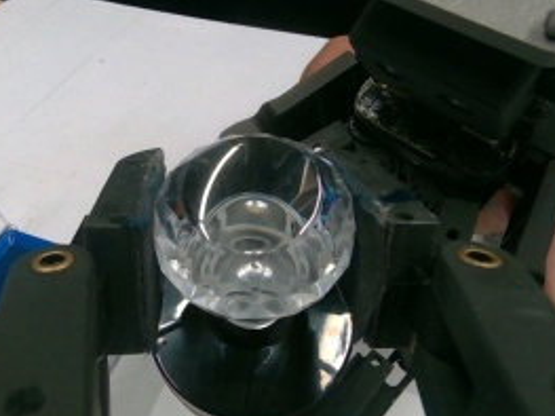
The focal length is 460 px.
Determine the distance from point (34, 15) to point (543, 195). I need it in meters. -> 0.51 meters
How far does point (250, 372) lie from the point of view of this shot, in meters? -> 0.10 meters
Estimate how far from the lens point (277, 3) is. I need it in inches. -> 30 inches
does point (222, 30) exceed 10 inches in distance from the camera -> yes
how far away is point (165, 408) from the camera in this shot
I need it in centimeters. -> 20 centimeters
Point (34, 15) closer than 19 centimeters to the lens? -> no
